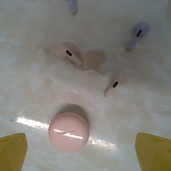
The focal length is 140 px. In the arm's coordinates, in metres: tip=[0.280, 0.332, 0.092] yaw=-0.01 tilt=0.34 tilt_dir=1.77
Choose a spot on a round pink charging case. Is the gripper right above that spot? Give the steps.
Round pink charging case: pixel (69, 132)
Spot straight below the gripper: (85, 107)
Error right in the picture ~ -0.019 m
Error up in the picture ~ -0.024 m
Picture right, in the arm's axes = (cos(yaw), sin(yaw)) = (cos(-0.01), sin(-0.01)) = (1.000, -0.010)
Picture up, in the arm's axes = (-sin(yaw), cos(yaw)) = (0.010, 1.000)
Move = error right * picture right + error up * picture up = -0.019 * (1.000, -0.010) + (-0.024) * (0.010, 1.000) = (-0.019, -0.024) m
Target = tip + move = (0.280, 0.332) + (-0.019, -0.024) = (0.261, 0.308) m
Length of the move = sqrt((-0.019)**2 + (-0.024)**2) = 0.031 m
Lined up (within 0.02 m)? 0.031 >= 0.02, so no
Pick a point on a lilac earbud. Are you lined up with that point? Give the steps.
Lilac earbud: pixel (137, 33)
Spot straight below the gripper: (85, 107)
Error right in the picture ~ 0.056 m
Error up in the picture ~ 0.085 m
Picture right, in the arm's axes = (cos(yaw), sin(yaw)) = (cos(-0.01), sin(-0.01)) = (1.000, -0.010)
Picture up, in the arm's axes = (-sin(yaw), cos(yaw)) = (0.010, 1.000)
Move = error right * picture right + error up * picture up = 0.056 * (1.000, -0.010) + 0.085 * (0.010, 1.000) = (0.057, 0.084) m
Target = tip + move = (0.280, 0.332) + (0.057, 0.084) = (0.337, 0.416) m
Length of the move = sqrt(0.057**2 + 0.084**2) = 0.102 m
Lined up (within 0.02 m)? 0.102 >= 0.02, so no
